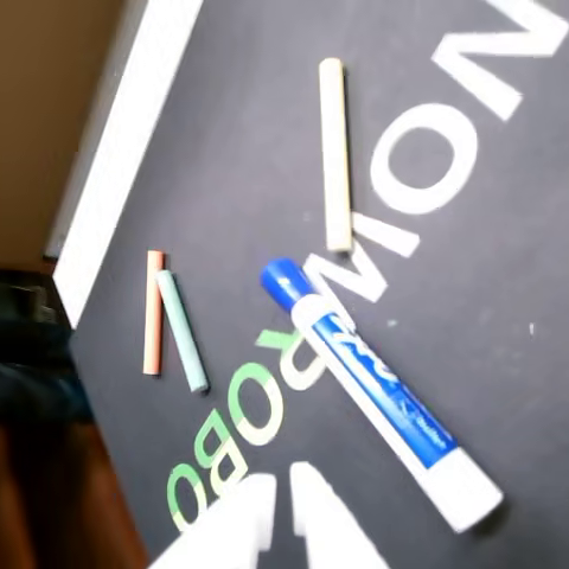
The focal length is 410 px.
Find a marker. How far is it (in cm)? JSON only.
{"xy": [464, 494], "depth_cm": 12.5}
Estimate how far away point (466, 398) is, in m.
0.140
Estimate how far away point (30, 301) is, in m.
2.875
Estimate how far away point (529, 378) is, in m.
0.128
